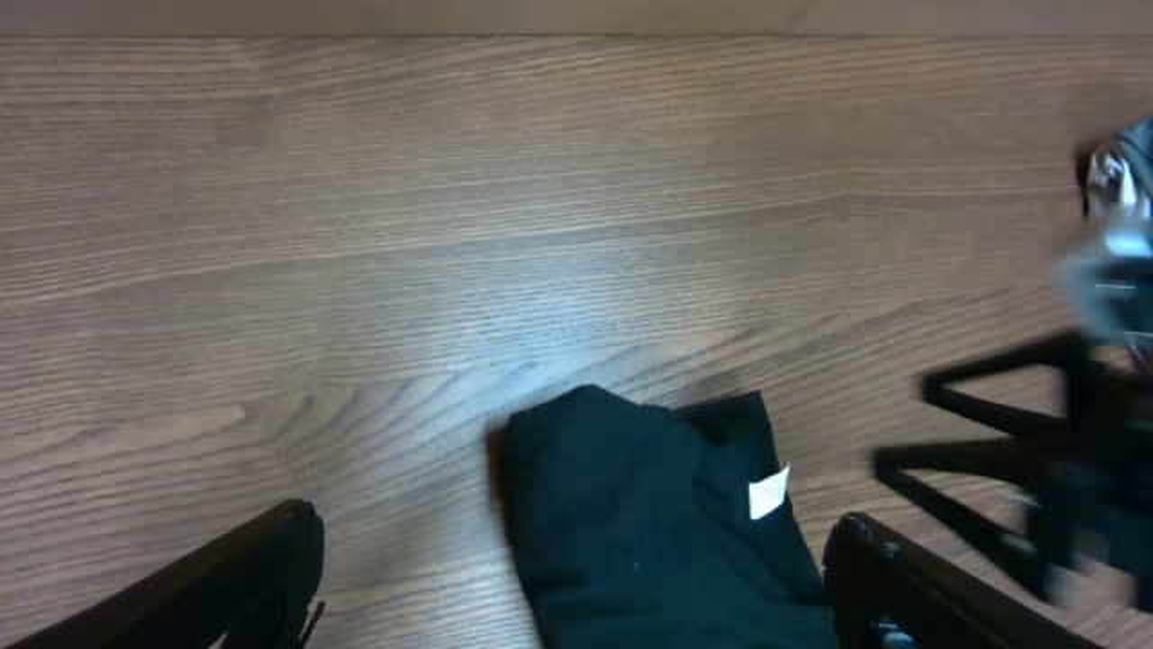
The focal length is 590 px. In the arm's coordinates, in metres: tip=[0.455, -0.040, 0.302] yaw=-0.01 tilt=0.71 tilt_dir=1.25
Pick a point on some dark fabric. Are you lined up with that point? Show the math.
Dark fabric: pixel (651, 566)
Where the gripper would land if lowered straight down: (457, 471)
Gap right in the picture ~ 0.106 m
Gap up in the picture ~ -0.050 m
Picture right, in the arm's axes = (cos(yaw), sin(yaw)) = (cos(-0.01), sin(-0.01)) = (1.000, -0.010)
Picture up, in the arm's axes = (-sin(yaw), cos(yaw)) = (0.010, 1.000)
Move = gap right * picture right + gap up * picture up = 0.106 * (1.000, -0.010) + (-0.050) * (0.010, 1.000) = (0.105, -0.051) m
Target = tip + move = (0.455, -0.040) + (0.105, -0.051) = (0.560, -0.091) m
Distance to move = sqrt(0.105**2 + (-0.051)**2) = 0.117 m
Lined up (within 0.02 m)? 0.117 >= 0.02, so no
